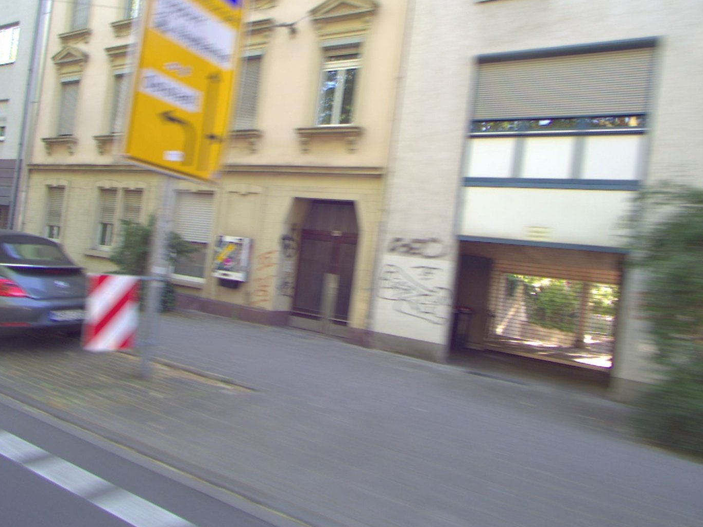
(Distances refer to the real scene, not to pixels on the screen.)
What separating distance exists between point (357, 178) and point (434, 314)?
324cm

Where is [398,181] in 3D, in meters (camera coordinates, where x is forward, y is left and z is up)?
(10.63, -0.94, 1.63)

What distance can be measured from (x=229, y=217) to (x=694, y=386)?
9.75 metres

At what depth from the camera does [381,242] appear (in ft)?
34.9

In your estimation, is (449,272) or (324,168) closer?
(449,272)

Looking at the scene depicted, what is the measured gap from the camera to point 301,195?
1165 centimetres

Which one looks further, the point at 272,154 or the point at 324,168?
the point at 272,154

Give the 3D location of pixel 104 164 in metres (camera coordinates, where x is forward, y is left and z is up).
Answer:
(14.82, 7.50, 2.88)

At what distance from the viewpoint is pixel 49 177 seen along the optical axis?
630 inches

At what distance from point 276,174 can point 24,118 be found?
35.9ft

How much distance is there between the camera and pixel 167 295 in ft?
37.6

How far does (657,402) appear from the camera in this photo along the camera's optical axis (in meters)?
6.50

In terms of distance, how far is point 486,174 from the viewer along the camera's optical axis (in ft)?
32.7

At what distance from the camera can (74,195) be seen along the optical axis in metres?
15.3

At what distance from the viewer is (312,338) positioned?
426 inches

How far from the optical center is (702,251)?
6.75 meters

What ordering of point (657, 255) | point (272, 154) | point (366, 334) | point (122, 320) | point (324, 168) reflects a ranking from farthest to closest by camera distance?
point (272, 154) → point (324, 168) → point (366, 334) → point (657, 255) → point (122, 320)

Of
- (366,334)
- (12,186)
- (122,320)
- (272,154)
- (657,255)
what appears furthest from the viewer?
(12,186)

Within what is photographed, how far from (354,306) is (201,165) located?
563 centimetres

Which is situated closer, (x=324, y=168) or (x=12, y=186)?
(x=324, y=168)

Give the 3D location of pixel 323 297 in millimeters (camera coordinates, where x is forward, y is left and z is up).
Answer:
(12084, 676, -776)

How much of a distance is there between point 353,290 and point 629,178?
18.9ft

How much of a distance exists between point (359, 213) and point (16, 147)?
537 inches
